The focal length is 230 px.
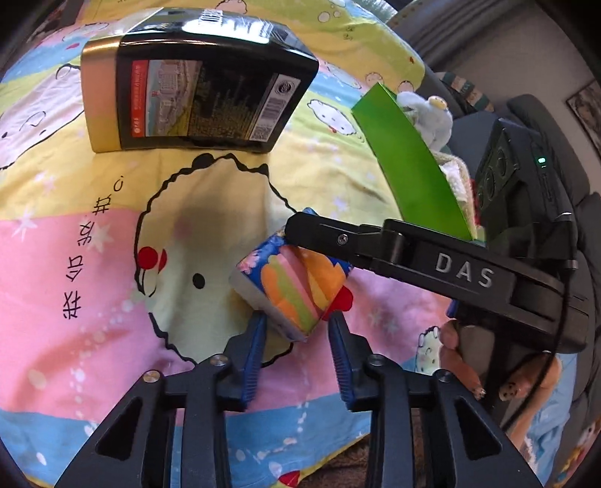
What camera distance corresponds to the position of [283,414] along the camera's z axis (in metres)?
0.110

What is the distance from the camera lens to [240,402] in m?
0.063

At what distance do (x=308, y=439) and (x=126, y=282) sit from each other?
139 millimetres

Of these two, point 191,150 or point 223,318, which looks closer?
point 223,318

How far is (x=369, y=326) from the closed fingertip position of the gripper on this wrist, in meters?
0.068

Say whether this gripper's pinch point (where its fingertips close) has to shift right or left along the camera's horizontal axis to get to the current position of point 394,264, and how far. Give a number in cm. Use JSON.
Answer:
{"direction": "right", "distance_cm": 3.0}

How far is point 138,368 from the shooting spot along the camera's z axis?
7.8 centimetres

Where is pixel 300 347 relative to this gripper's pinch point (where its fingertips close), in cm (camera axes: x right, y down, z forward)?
(0.1, 2.0, 0.2)

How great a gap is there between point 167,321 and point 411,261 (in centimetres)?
10.8

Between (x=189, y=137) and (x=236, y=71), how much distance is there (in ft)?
0.194

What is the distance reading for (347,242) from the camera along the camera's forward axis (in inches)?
3.80

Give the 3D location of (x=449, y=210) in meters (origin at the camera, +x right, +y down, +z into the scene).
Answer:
(0.159, -0.048, 0.202)

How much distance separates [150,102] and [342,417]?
23.3 centimetres

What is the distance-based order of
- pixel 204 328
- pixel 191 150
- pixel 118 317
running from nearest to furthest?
pixel 118 317 → pixel 204 328 → pixel 191 150

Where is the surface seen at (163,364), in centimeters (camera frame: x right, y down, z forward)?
(-6.2, 4.9, 8.5)

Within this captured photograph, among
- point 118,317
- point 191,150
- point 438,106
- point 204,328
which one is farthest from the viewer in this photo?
point 438,106

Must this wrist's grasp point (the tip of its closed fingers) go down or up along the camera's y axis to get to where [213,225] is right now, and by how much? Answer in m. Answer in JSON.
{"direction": "up", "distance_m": 0.054}

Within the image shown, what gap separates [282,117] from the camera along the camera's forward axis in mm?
138

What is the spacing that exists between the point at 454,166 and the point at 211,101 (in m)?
0.293

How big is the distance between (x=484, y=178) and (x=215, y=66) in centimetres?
18.2

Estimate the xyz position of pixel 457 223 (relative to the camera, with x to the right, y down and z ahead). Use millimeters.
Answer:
(163, -34, 195)

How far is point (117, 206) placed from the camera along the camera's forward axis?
0.350 feet

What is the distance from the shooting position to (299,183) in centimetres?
18.9

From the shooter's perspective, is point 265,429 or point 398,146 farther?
point 398,146

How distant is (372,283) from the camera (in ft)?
0.603

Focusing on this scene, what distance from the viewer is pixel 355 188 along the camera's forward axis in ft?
0.747

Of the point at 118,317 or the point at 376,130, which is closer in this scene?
the point at 118,317
